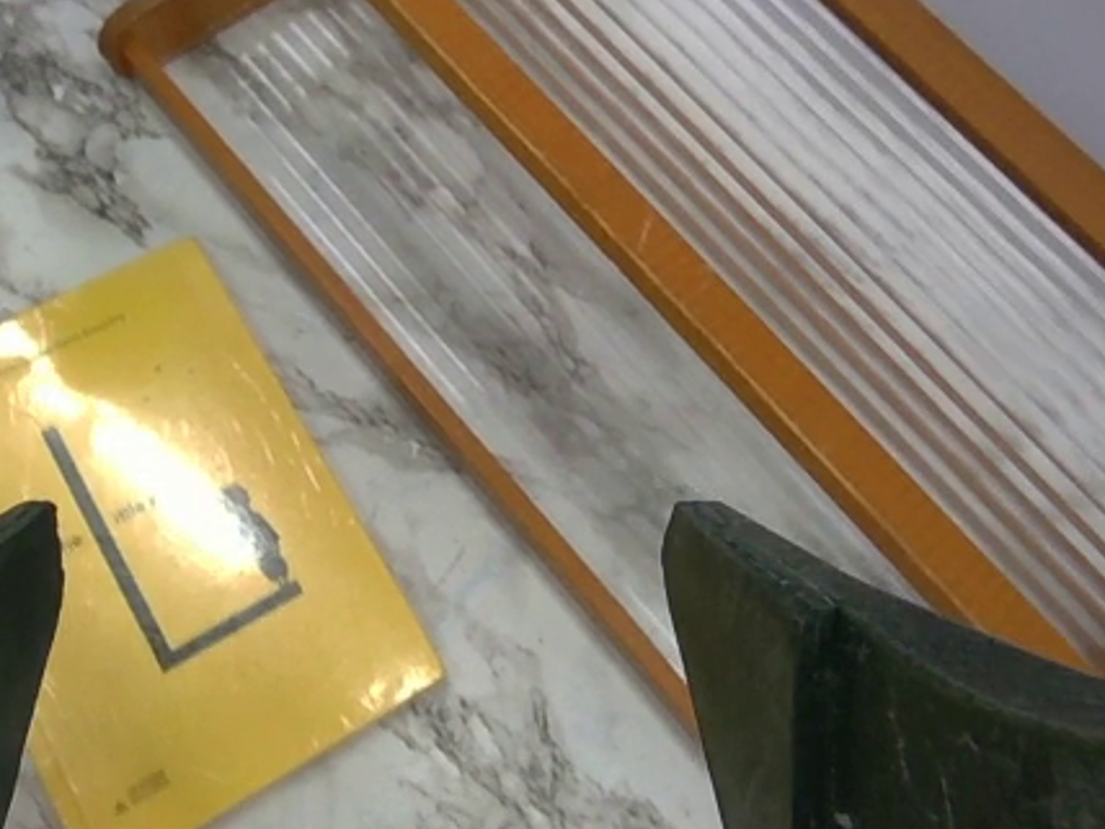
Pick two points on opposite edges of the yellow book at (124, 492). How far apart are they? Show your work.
Actual span: about 21.1 cm
Opposite edges: (34, 311), (268, 780)
Span in pixels = sqrt((268 - 34)^2 + (780 - 311)^2) = 524 px
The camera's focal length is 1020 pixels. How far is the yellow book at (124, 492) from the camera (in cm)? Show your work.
Depth = focal length * actual span / span in pixels = 1020 * 21.1 / 524 = 41.1 cm
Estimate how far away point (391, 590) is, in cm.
39.9
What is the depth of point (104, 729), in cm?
37.3
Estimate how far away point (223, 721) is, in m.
0.377
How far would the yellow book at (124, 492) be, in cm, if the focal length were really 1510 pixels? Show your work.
Depth = focal length * actual span / span in pixels = 1510 * 21.1 / 524 = 60.8 cm
